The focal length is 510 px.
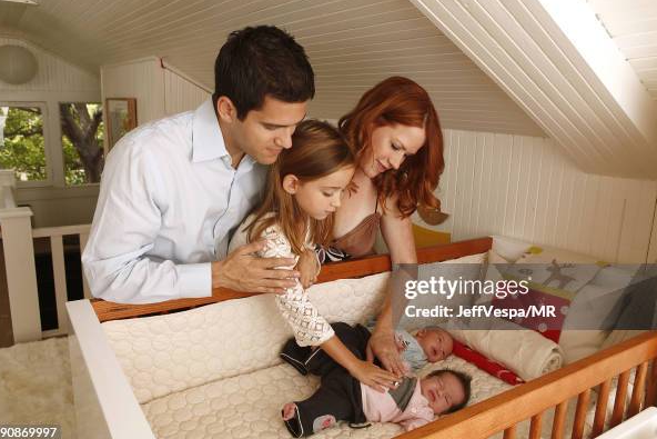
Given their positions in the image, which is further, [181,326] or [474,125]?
[474,125]

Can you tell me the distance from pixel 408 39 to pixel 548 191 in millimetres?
872

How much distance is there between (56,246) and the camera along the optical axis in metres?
2.82

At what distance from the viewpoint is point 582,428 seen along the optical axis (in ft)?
4.22

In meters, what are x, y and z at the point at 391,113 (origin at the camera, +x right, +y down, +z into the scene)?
(0.19, -0.33, 1.57)

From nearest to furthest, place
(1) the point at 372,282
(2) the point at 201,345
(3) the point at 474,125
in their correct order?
(2) the point at 201,345 < (1) the point at 372,282 < (3) the point at 474,125

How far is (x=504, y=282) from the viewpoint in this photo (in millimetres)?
2041

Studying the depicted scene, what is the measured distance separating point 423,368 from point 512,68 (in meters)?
1.06

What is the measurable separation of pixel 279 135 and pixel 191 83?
3.04 m

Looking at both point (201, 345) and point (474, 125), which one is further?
point (474, 125)

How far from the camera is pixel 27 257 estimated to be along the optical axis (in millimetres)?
2702

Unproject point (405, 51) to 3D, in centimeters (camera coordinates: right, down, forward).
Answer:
(29, -62, 188)

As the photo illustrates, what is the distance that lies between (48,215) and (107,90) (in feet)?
6.41

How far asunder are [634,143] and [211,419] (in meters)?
1.54

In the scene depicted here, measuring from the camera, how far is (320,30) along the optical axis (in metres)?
2.02

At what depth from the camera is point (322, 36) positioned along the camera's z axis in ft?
6.74

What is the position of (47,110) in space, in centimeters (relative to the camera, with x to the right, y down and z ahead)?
(-356, -138, 644)

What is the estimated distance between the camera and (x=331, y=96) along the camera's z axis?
2719 millimetres

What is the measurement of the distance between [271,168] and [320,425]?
0.74 m

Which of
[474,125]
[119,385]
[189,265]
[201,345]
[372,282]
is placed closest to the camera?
[119,385]

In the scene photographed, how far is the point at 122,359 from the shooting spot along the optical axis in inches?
58.7

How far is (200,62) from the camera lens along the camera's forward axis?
341 centimetres

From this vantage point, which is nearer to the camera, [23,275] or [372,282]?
[372,282]
